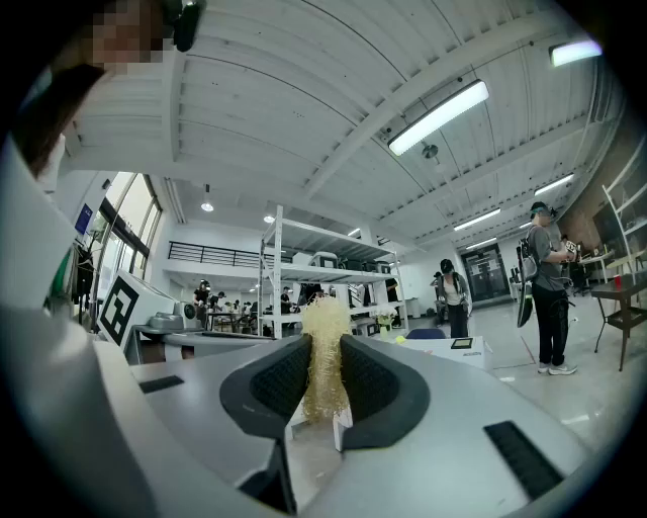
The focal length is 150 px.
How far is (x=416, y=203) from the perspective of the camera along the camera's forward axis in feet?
9.149

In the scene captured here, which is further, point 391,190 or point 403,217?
point 403,217

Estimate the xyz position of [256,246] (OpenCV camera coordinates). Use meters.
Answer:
(-2.525, -0.532, 5.191)

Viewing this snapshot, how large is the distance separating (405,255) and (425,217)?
7.353 feet

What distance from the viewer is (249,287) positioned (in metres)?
5.265

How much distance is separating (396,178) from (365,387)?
286.1 centimetres

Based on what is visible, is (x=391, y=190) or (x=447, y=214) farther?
(x=447, y=214)

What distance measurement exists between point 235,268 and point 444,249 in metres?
7.470

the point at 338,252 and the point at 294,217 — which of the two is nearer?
the point at 338,252

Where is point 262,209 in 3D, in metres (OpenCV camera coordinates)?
(-1.541, -1.232, 3.409)

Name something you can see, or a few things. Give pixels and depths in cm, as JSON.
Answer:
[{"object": "scrubber", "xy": [324, 349], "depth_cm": 10.1}]

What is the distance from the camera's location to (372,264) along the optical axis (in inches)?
84.02

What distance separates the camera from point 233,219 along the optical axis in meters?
3.646

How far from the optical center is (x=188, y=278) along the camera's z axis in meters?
4.409

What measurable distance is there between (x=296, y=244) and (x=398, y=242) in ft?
10.543

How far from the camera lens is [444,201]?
280.4cm

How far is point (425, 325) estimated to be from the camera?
390.2 cm

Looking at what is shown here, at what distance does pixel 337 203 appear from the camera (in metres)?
2.760
